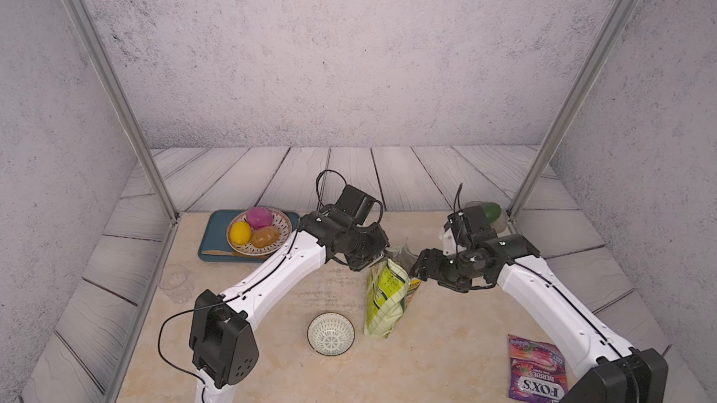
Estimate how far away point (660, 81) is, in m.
0.726
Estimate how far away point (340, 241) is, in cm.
62.1
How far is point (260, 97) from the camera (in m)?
0.968
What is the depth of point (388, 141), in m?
1.069
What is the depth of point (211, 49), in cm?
87.8
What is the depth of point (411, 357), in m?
0.915
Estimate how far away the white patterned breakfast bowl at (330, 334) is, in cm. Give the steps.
True size ≈ 11.8 cm
Edge pixels: (314, 350), (347, 317)
Size in the image = √((347 - 314)² + (350 - 317)²) = 47 px
Focal length ≈ 360 px
Distance = focal length · true size / size in the image = 360 · 11.8 / 47 = 90.4 cm
